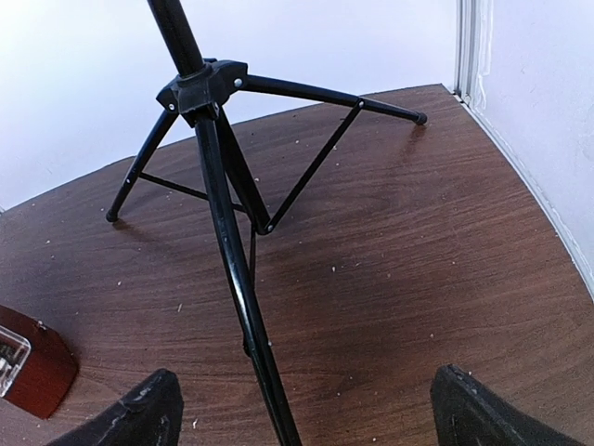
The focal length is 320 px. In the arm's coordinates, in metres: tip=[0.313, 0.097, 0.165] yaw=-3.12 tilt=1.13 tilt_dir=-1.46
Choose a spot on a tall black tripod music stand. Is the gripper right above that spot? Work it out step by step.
Tall black tripod music stand: at (197, 95)
Where the gripper would land: (347, 421)
Error right in the picture ≈ -0.059 m
Error up in the picture ≈ 0.157 m
Picture right, in the arm's axes = (cos(yaw), sin(yaw)) = (cos(-3.12), sin(-3.12)) = (-1.000, -0.022)
Picture up, in the arm's axes = (-sin(yaw), cos(yaw)) = (0.022, -1.000)
Move = error right × picture right + error up × picture up = -0.059 × (-1.000, -0.022) + 0.157 × (0.022, -1.000) = (0.062, -0.156) m
Target = tip + move = (0.313, 0.097) + (0.062, -0.156) = (0.375, -0.059) m
Distance to move = √(0.062² + (-0.156)²) = 0.168 m
Lined up (within 0.02 m)? 0.168 ≥ 0.02, so no
